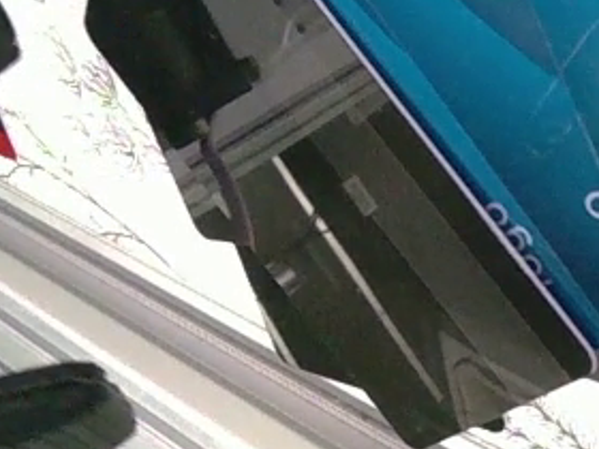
### How far does the surface at <561, 231> lie from the point of view of this shot? No need to be exact. Reply in plain English.
The surface at <561, 231> lies at roughly 0.09 m from the camera.

### Work out whether the surface at <433, 187> or the surface at <210, 197> is the more distant one. Reply in plain English.
Of the surface at <433, 187> and the surface at <210, 197>, the more remote from the camera is the surface at <210, 197>.

### What's the depth of the surface at <356, 125> in this frame? No need to be exact. Reply in plain English.
The surface at <356, 125> lies at roughly 0.11 m from the camera.

### For the surface at <52, 323> and the surface at <409, 413>, which is farther from the camera? Reply in plain English.
Given the surface at <52, 323> and the surface at <409, 413>, the farther one from the lens is the surface at <52, 323>.

### Tell me how far into the scene the surface at <437, 255> sits, measured from the camera. No need to be exact. Reply in plain English.
The estimated depth of the surface at <437, 255> from the camera is 0.11 m.

### Please estimate how far the surface at <356, 125> lies from the surface at <437, 255>. No need to be exact. Reply in plain English.
The distance of the surface at <356, 125> from the surface at <437, 255> is about 0.02 m.

